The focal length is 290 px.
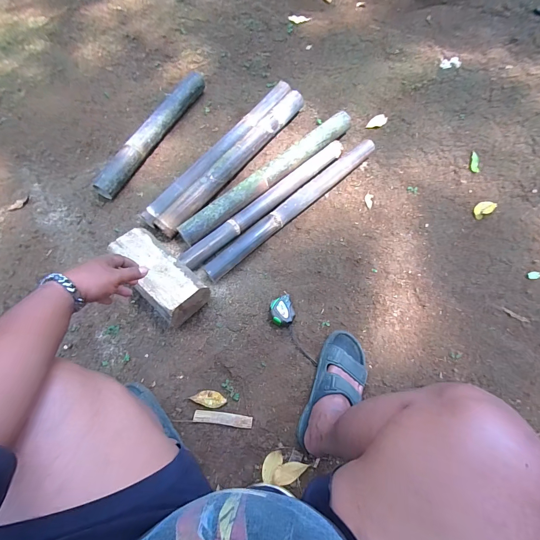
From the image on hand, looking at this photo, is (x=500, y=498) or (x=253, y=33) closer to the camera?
(x=500, y=498)

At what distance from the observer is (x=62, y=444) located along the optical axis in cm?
31.2

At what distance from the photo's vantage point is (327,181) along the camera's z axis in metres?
0.934

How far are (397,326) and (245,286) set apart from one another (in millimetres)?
444

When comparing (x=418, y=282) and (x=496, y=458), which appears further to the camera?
(x=418, y=282)

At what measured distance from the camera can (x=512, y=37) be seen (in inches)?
48.91

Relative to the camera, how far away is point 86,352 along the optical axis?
0.787 m

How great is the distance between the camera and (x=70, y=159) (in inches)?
41.67

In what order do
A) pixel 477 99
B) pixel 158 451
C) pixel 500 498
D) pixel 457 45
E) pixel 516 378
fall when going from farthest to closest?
pixel 457 45, pixel 477 99, pixel 516 378, pixel 158 451, pixel 500 498

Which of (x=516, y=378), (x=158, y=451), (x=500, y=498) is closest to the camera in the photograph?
(x=500, y=498)

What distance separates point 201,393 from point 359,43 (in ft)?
4.822

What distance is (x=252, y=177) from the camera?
916mm

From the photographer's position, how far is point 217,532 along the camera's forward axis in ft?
0.809

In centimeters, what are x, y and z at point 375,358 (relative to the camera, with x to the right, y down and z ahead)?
(27.8, 23.2, 76.6)

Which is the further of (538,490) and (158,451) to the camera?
(158,451)

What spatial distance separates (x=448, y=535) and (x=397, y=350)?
1.784 ft

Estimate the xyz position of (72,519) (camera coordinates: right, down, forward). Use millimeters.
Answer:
(-200, 253, 296)

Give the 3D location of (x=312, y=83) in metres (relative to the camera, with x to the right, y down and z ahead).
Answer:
(0.168, -0.745, 1.161)

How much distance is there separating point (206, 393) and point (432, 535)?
56.8 cm

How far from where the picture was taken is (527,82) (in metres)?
1.120

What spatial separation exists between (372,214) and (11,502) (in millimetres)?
972

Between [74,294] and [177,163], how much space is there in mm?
771

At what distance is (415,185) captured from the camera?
38.93 inches
